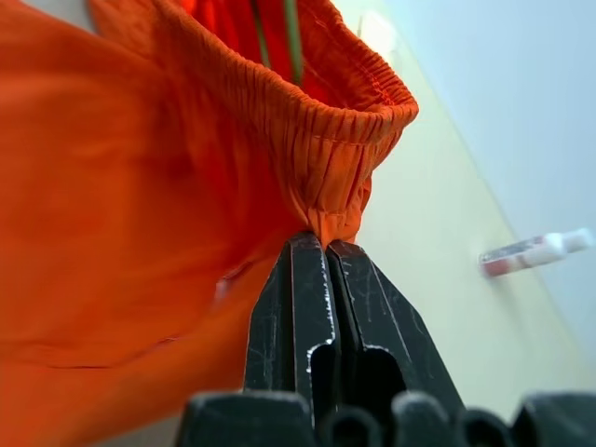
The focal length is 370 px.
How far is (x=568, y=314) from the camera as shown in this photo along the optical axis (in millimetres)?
571

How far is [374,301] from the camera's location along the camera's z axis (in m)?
0.067

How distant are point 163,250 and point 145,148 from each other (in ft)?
0.211

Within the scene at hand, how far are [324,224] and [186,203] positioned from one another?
14.0 cm

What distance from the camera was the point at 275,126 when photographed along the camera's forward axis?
0.095 m

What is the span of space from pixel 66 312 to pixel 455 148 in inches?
24.80

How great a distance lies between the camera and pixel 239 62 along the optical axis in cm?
10.0

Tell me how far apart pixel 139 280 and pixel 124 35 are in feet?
0.526

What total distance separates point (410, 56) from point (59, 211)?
0.602 m

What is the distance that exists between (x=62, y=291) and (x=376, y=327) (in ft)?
0.557

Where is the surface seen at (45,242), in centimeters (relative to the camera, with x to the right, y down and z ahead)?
(-12.2, 1.0, 17.9)

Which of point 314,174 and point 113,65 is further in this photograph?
point 113,65

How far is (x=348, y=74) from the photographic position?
0.394 ft

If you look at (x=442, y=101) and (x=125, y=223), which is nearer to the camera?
(x=125, y=223)

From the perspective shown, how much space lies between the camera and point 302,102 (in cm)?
8.6

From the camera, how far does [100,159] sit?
206mm

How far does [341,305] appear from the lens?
0.223ft

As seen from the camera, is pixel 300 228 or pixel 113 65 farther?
pixel 113 65

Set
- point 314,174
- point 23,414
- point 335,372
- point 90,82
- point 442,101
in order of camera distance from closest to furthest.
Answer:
point 335,372, point 314,174, point 23,414, point 90,82, point 442,101

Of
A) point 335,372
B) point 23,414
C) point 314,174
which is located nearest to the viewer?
point 335,372

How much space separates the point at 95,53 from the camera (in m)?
0.219

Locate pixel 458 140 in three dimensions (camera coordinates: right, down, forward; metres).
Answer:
(0.290, -0.145, 0.642)

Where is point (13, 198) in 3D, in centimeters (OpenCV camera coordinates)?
(-13.8, -1.2, 17.9)
